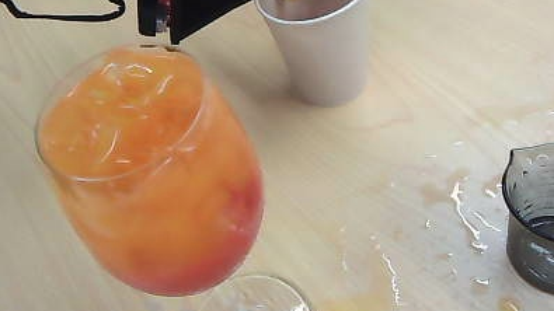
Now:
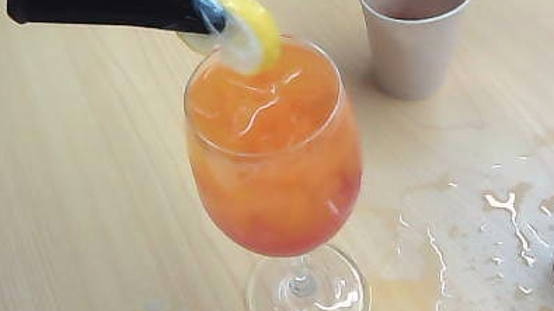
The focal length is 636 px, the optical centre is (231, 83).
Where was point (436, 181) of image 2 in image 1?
[373, 184]
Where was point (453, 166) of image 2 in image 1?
[388, 165]
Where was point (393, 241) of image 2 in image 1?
[337, 257]
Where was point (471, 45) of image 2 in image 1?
[388, 40]
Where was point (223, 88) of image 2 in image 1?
[81, 113]
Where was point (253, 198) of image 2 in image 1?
[127, 229]
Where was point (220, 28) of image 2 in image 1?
moved
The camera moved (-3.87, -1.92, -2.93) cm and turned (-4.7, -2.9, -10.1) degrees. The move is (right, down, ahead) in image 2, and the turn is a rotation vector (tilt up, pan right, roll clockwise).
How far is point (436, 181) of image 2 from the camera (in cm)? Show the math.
Same point in image 1: (373, 184)
Lens distortion: small
With the camera's turn undone = (373, 184) rotated by (4.7, 2.9, 10.1) degrees = (390, 158)
Parallax in x = 390 - 436 = -46 px
Pixels from centre = 390 - 231 = 159 px
Depth = (focal length * move right - pixels from centre * move ahead) / parallax = (636 * (-3.87) - 159 * (-2.93)) / (-46) = (-2461.32 - (-465.87)) / (-46) = -1995.45 / (-46) = 43.4 cm
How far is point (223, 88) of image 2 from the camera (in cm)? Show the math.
Same point in image 1: (81, 113)
Lens distortion: small
With the camera's turn undone = (81, 113) rotated by (4.7, 2.9, 10.1) degrees = (116, 37)
Parallax in x = 116 - 223 = -107 px
Pixels from centre = 116 - 231 = -115 px
Depth = (focal length * move right - pixels from centre * move ahead) / parallax = (636 * (-3.87) - (-115) * (-2.93)) / (-107) = (-2461.32 - 336.95) / (-107) = -2798.27 / (-107) = 26.2 cm
